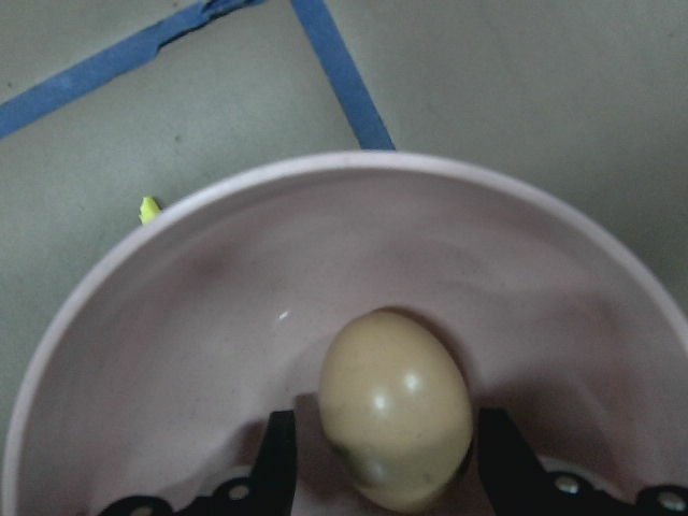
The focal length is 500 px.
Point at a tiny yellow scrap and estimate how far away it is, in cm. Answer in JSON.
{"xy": [148, 209], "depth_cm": 16.4}
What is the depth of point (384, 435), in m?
0.139
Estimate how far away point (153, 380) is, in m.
0.141
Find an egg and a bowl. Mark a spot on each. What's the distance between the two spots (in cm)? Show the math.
Egg: pixel (392, 392), depth ≈ 14.0 cm
Bowl: pixel (199, 330), depth ≈ 14.8 cm
Offset across the image ≈ 5.9 cm
Depth offset = 14.8 − 14.0 = 0.8 cm
Total distance = √(offset across the image² + depth offset²) = √(5.9² + 0.8²) = 6.0 cm
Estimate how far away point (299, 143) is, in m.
0.165
